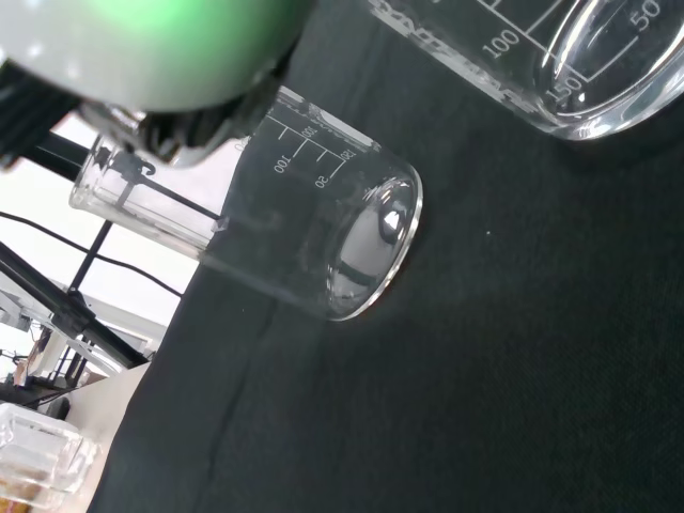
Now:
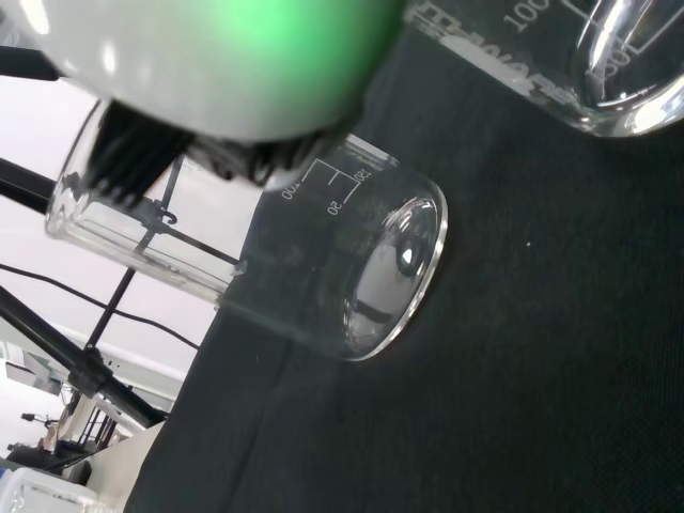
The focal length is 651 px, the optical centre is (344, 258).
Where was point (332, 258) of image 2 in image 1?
[318, 227]
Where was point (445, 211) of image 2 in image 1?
[420, 191]
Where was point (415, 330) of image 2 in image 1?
[390, 298]
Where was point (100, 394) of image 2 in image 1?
[81, 335]
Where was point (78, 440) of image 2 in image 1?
[48, 377]
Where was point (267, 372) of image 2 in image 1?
[252, 324]
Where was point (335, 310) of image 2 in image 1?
[318, 274]
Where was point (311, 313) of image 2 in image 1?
[297, 277]
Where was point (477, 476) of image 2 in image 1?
[434, 422]
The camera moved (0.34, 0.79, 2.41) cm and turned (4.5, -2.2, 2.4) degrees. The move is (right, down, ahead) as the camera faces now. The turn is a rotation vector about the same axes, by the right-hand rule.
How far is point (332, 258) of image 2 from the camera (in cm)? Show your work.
In image 1: (318, 227)
Lens distortion: small
With the camera's turn undone = (318, 227) rotated by (-4.5, 2.2, -2.4) degrees = (343, 279)
Disparity in y = 279 − 258 = 21 px
Pixels from centre = 279 − 258 = 21 px
Depth = (focal length × move down − pixels from centre × move ahead) / disparity = (651 × 0.79 − 21 × 2.41) / 21 = (514.29 − 50.61) / 21 = 463.68 / 21 = 22.1 cm
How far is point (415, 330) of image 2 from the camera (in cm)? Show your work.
In image 1: (390, 298)
Lens distortion: small
With the camera's turn undone = (390, 298) rotated by (-4.5, 2.2, -2.4) degrees = (418, 347)
Disparity in y = 347 − 330 = 17 px
Pixels from centre = 347 − 258 = 89 px
Depth = (focal length × move down − pixels from centre × move ahead) / disparity = (651 × 0.79 − 89 × 2.41) / 17 = (514.29 − 214.49) / 17 = 299.8 / 17 = 17.6 cm
